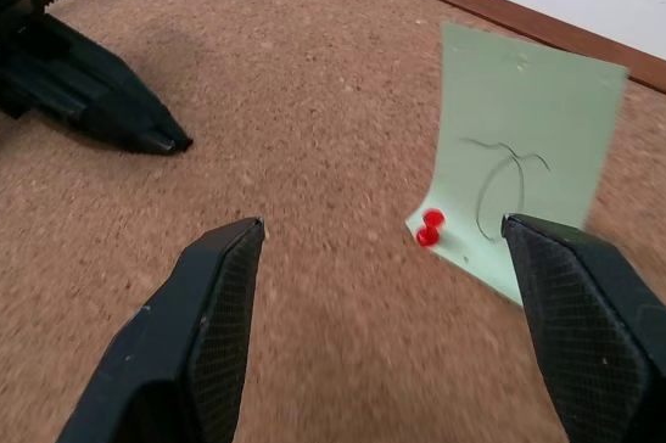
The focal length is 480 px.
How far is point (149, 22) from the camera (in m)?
0.257
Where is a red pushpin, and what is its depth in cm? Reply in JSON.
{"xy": [427, 236], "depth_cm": 15.5}
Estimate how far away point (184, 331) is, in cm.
6.5
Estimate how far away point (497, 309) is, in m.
0.139
